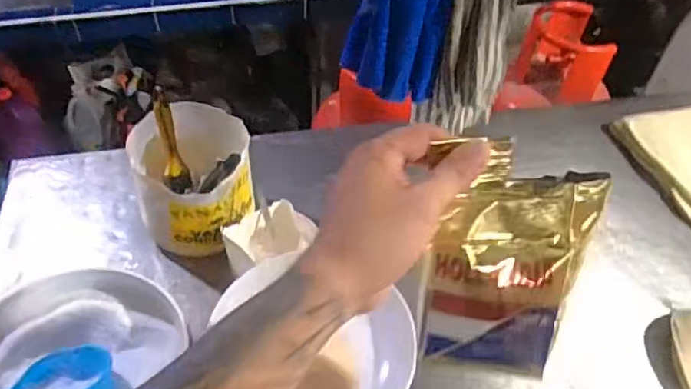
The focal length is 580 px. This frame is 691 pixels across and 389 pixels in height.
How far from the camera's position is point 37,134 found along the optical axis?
1.753m

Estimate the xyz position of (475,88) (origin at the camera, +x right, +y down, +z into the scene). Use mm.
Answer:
(142, -115, 631)

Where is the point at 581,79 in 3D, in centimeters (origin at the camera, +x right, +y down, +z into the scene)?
(49.2, -23.9, 120.4)

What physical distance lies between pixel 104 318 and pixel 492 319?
37.2 centimetres

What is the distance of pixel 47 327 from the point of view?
0.532 m

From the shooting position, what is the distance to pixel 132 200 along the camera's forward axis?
828 mm

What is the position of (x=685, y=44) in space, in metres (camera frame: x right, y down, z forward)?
(0.885, -0.390, 1.502)

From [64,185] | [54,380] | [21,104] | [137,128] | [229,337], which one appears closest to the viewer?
[229,337]

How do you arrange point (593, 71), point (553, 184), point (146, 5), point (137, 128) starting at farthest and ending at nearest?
point (146, 5) → point (593, 71) → point (137, 128) → point (553, 184)

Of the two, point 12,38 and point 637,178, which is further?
point 12,38

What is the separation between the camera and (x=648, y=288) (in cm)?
80.3

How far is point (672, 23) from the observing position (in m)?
1.740

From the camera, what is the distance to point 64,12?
1.389 m

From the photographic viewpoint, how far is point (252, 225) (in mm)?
722

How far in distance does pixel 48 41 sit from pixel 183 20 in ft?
1.286

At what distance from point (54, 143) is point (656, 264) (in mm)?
1655

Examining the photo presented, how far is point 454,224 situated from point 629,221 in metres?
0.619

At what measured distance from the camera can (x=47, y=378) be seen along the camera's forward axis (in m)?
0.514

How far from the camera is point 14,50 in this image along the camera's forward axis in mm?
1625

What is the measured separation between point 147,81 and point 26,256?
116.5 centimetres

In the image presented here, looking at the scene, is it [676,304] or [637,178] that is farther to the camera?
[637,178]

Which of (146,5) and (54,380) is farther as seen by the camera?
(146,5)

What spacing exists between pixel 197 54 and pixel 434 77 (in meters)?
1.213
